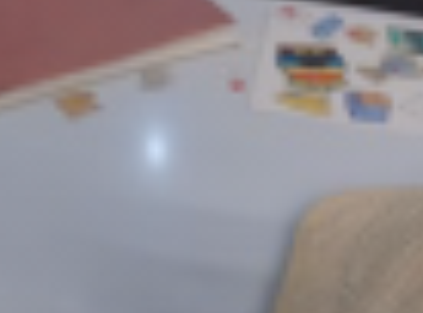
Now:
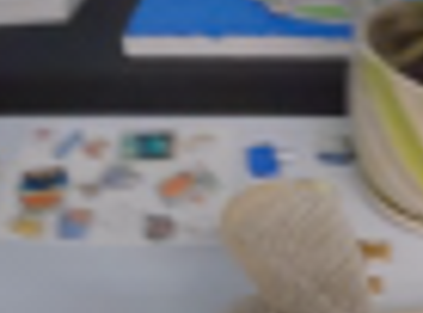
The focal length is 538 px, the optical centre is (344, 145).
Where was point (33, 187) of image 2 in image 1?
[297, 63]
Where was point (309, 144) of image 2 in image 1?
out of view
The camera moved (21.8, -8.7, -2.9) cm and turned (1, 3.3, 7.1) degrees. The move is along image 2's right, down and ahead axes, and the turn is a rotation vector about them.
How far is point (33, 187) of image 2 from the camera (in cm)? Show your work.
Same point in image 1: (297, 63)
Lens distortion: too large to triangulate
Depth by eye ~ 43.0 cm
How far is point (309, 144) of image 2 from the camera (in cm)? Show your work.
Same point in image 1: out of view, so can't triangulate
Depth by eye ~ 52.1 cm
